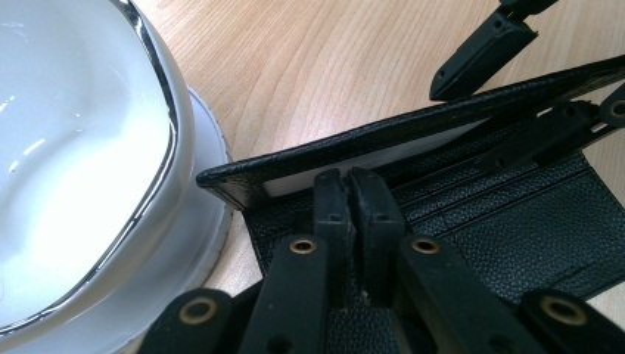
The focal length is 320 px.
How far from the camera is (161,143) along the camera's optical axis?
157mm

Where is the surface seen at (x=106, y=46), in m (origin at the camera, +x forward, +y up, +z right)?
(0.145, 0.060, -0.094)

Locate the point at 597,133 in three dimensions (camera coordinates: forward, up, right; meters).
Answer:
(0.106, 0.015, 0.095)

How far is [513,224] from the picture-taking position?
0.172 metres

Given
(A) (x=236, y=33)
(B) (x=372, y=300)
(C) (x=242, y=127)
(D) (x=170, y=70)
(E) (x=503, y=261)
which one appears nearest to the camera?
(B) (x=372, y=300)

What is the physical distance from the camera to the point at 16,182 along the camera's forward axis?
5.93 inches

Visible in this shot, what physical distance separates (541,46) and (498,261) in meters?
0.163

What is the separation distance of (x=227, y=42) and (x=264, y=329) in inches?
8.12

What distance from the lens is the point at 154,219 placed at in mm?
100

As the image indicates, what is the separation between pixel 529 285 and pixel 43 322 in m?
0.199

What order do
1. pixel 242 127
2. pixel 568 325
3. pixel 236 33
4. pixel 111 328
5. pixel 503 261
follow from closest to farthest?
pixel 568 325, pixel 111 328, pixel 503 261, pixel 242 127, pixel 236 33

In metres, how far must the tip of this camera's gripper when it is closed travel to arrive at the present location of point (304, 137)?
0.084

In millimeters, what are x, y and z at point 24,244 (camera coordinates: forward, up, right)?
(144, -30, -131)

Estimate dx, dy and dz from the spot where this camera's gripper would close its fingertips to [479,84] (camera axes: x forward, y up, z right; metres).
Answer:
(0.030, 0.049, 0.066)

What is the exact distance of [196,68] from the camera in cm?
20.6

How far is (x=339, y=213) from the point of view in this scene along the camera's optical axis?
0.081 meters

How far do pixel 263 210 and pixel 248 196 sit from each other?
0.043 m

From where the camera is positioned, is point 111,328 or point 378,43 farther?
point 378,43

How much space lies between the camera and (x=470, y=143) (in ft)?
0.567

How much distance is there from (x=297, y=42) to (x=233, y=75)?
0.164 feet

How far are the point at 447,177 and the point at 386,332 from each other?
0.090 metres

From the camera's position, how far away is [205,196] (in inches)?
6.32

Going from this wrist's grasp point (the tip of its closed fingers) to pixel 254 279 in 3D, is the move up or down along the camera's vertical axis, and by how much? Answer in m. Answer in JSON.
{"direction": "down", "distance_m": 0.043}

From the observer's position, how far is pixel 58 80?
15.0 cm

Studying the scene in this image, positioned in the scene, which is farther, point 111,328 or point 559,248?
point 559,248

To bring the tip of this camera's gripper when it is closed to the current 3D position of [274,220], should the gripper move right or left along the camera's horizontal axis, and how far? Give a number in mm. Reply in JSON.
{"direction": "left", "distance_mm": 30}

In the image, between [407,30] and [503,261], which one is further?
[407,30]
